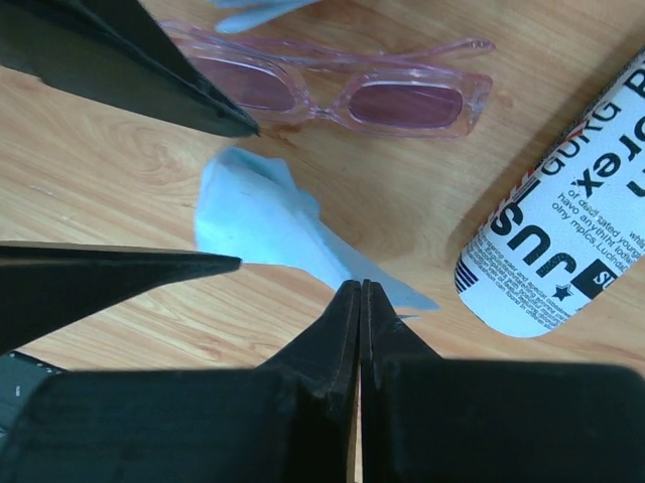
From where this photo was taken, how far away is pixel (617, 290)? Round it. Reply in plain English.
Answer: 22 centimetres, roughly.
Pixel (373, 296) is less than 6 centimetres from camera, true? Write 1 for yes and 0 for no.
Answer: 0
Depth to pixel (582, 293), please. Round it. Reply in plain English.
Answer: Somewhere near 19 centimetres.
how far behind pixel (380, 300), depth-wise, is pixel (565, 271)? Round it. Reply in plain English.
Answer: Something like 7 centimetres.
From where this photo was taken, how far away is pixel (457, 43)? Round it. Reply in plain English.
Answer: The camera is 20 centimetres from pixel (457, 43).
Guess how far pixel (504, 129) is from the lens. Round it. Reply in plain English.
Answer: Roughly 21 centimetres.
